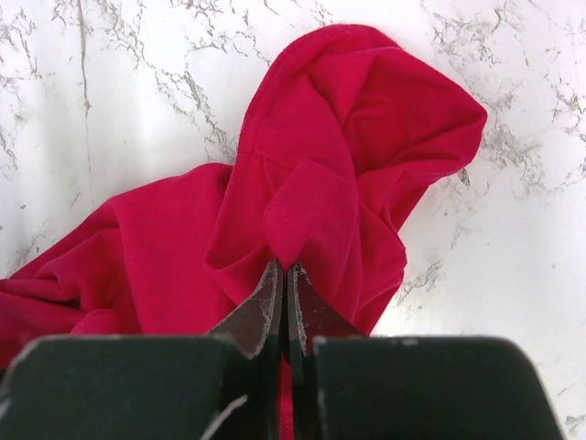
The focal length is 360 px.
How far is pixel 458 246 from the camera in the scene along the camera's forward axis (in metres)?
0.210

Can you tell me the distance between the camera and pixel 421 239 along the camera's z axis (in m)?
0.213

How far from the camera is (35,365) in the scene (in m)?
0.033

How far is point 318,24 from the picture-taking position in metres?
0.223

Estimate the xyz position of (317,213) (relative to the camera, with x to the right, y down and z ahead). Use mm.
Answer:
(11, -3, 156)

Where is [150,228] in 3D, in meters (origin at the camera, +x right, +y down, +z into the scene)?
(-0.075, 0.004, 0.191)

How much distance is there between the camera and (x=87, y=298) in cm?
20.8

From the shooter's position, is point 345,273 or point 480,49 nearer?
point 345,273

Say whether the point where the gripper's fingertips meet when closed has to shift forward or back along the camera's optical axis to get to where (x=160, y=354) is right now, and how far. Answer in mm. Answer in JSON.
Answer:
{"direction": "back", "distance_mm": 116}

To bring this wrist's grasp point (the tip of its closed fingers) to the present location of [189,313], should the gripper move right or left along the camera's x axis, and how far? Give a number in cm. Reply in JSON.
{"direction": "left", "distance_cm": 4.8}

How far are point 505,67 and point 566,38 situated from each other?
36 mm

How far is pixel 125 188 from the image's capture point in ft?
0.777

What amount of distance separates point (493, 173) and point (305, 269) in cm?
13.6

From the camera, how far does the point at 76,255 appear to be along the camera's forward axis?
21.3 cm

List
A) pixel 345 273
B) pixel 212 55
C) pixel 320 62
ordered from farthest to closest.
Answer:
pixel 212 55, pixel 320 62, pixel 345 273

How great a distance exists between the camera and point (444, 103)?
19.8 centimetres

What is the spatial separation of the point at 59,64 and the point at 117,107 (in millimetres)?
54

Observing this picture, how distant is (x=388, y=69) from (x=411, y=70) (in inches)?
0.48

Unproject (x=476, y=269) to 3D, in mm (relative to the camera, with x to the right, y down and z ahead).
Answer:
(109, 28, 208)

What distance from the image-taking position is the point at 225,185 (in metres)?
0.196

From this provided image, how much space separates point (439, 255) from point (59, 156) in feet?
0.845

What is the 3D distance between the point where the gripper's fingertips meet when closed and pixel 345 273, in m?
0.030

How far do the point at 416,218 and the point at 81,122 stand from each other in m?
0.229

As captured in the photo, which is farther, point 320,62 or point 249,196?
point 320,62

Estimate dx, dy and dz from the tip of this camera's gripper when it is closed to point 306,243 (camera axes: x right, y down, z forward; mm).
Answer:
(8, -11, 0)

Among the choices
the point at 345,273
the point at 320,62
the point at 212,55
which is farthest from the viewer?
the point at 212,55

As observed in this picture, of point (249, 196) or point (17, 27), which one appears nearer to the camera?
point (249, 196)
